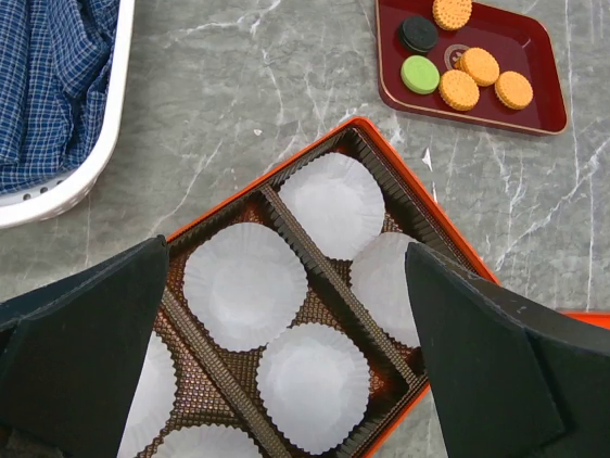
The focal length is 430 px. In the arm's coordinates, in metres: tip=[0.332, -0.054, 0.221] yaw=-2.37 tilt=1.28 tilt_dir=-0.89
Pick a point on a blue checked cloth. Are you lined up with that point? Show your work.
Blue checked cloth: at (22, 46)
Going straight down, the gripper lands at: (222, 315)
Gap right in the image ≈ -0.169 m
Gap up in the image ≈ 0.183 m
Image right, in the arm's axes = (cos(yaw), sin(yaw)) = (cos(-2.37), sin(-2.37)) = (-0.717, -0.697)
Image up, in the arm's axes = (-sin(yaw), cos(yaw)) = (0.697, -0.717)
Move = gap right × image right + gap up × image up = -0.169 × (-0.717, -0.697) + 0.183 × (0.697, -0.717) = (0.249, -0.013) m
Goal = tip + move = (0.332, -0.054) + (0.249, -0.013) = (0.581, -0.067) m
Length of the move = √(0.249² + (-0.013)²) = 0.249 m
Lined up (within 0.02 m)? 0.249 ≥ 0.02, so no
